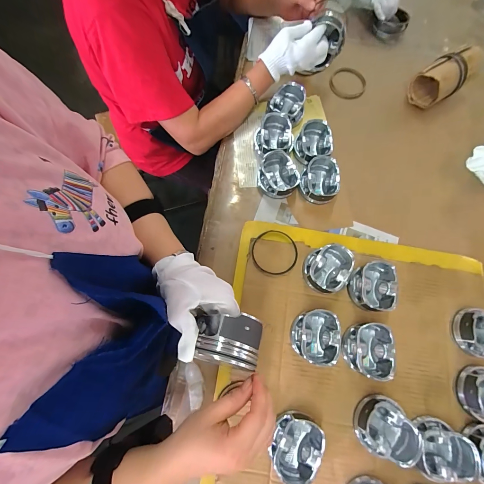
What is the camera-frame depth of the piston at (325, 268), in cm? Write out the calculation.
Opposite edges: (302, 267), (353, 267)
Actual size across the view ≈ 9.4 cm
Size in pixels = 353 - 302 = 51 px
Focal length ≈ 260 px
Distance = focal length · actual size / size in pixels = 260 · 9.4 / 51 = 47.9 cm
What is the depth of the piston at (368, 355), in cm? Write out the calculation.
Opposite edges: (370, 322), (371, 379)
Actual size across the view ≈ 9.6 cm
Size in pixels = √((371 - 370)² + (379 - 322)²) = 57 px
Distance = focal length · actual size / size in pixels = 260 · 9.6 / 57 = 43.8 cm
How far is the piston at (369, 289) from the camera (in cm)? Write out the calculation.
Opposite edges: (346, 287), (397, 287)
Actual size across the view ≈ 9.3 cm
Size in pixels = 397 - 346 = 51 px
Distance = focal length · actual size / size in pixels = 260 · 9.3 / 51 = 47.4 cm
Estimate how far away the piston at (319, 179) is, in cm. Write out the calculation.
Opposite edges: (319, 155), (319, 204)
Actual size across the view ≈ 9.9 cm
Size in pixels = 204 - 155 = 49 px
Distance = focal length · actual size / size in pixels = 260 · 9.9 / 49 = 52.5 cm
